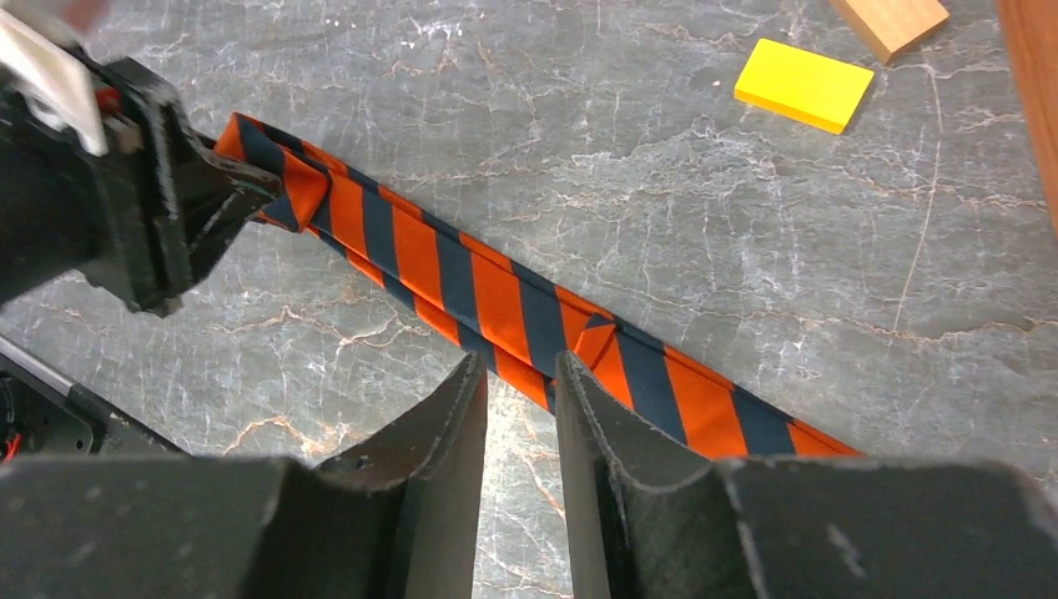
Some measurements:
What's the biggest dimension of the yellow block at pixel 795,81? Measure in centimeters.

4.9 centimeters

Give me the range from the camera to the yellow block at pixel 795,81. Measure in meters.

0.234 meters

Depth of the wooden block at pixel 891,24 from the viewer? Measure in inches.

8.8 inches

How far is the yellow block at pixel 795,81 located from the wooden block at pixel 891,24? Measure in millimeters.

42 millimeters

